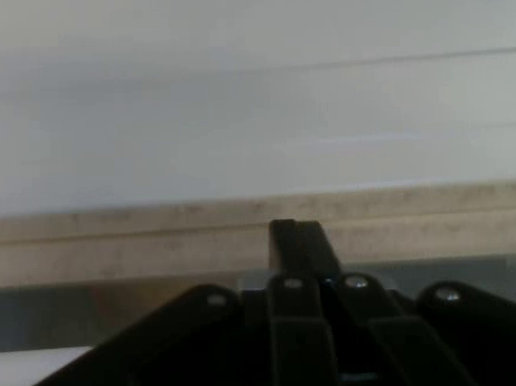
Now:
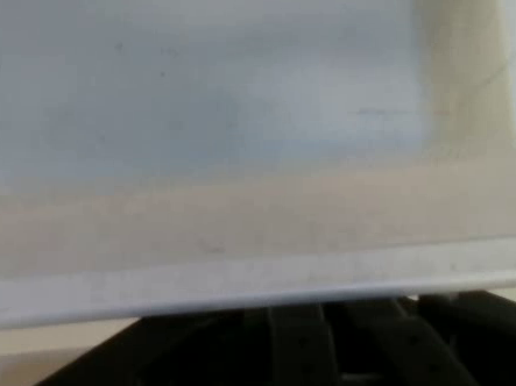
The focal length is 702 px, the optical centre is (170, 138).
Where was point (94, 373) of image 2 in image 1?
on the gripper
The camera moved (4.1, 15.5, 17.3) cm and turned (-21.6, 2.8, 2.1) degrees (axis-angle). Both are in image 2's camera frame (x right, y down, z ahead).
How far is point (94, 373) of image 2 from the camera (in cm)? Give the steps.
Same point in image 1: it moves with the camera, so can't triangulate
Depth ≈ 11.1 cm
